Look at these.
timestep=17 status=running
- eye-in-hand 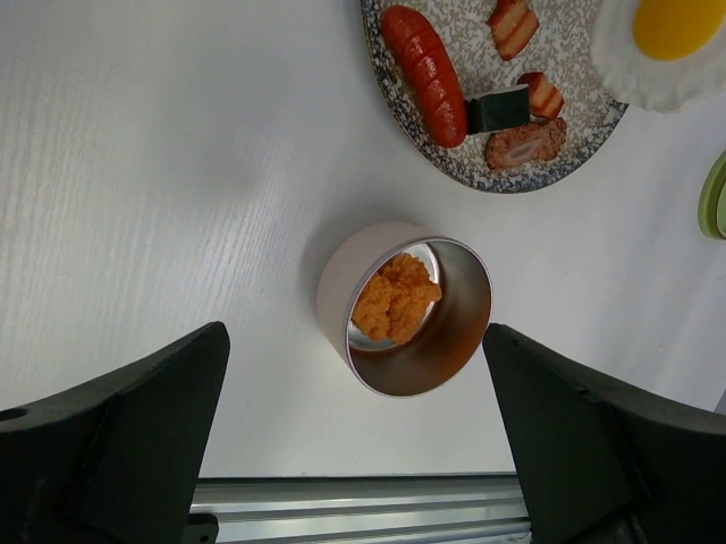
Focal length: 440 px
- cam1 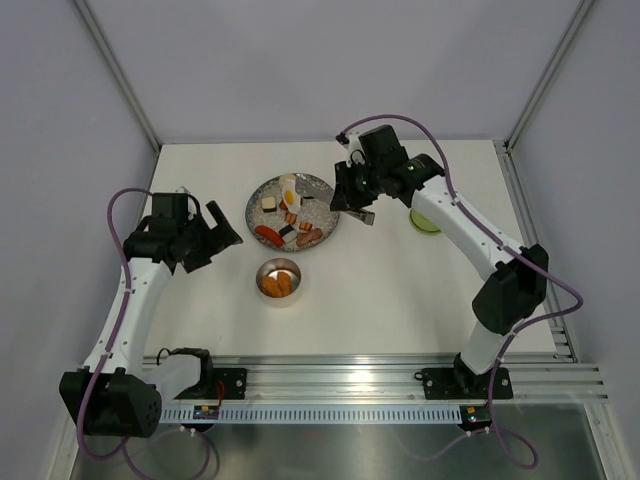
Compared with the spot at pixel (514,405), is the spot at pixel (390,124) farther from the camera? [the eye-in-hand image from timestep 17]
yes
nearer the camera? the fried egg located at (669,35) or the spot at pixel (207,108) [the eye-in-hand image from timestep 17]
the fried egg located at (669,35)
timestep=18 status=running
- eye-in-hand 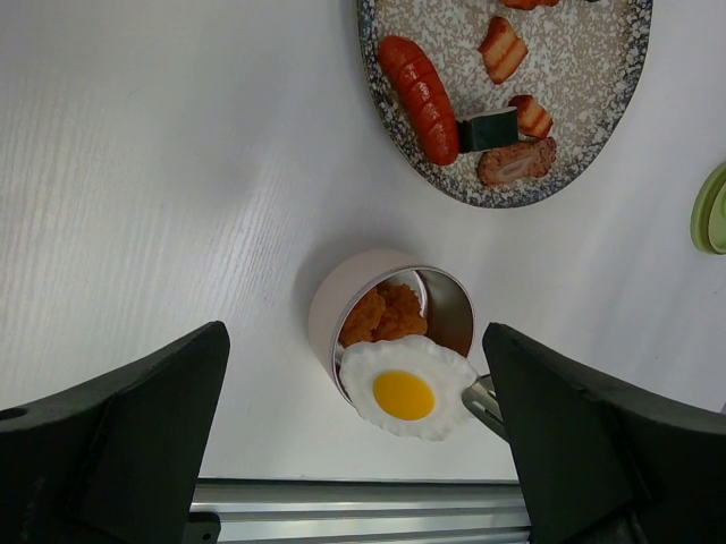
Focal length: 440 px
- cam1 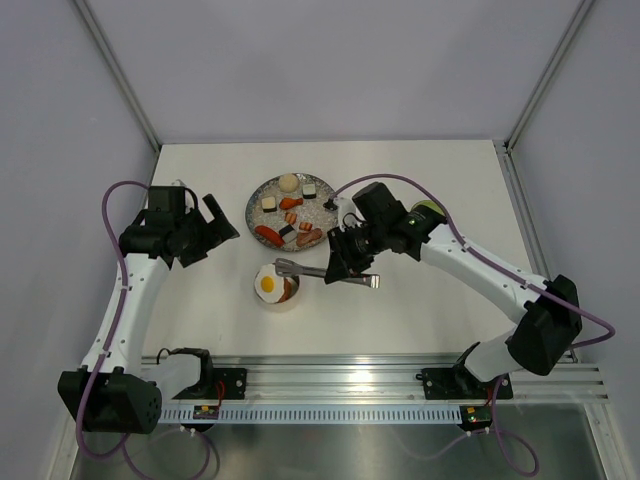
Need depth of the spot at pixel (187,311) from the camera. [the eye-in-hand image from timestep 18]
30.4 centimetres
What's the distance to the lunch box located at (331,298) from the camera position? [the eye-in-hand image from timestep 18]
30.8 centimetres
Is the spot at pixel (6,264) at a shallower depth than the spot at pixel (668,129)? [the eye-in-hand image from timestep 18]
yes
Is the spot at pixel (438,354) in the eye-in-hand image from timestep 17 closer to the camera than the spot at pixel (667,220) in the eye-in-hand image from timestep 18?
yes
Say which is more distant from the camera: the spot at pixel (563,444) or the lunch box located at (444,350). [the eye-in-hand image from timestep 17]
the lunch box located at (444,350)
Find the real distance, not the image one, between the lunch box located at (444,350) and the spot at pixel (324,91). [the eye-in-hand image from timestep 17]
20.3 centimetres
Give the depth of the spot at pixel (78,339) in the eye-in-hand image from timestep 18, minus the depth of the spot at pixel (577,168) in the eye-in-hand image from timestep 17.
-11.7 centimetres
